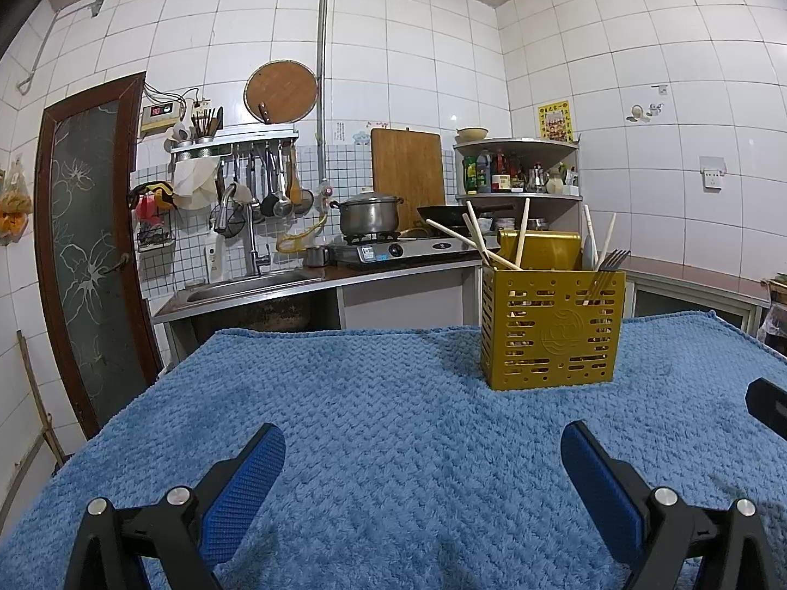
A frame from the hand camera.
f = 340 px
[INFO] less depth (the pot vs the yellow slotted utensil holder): The yellow slotted utensil holder.
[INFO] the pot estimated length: 23.4 cm.
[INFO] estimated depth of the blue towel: 30.7 cm.
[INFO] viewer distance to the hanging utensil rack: 113.2 cm.
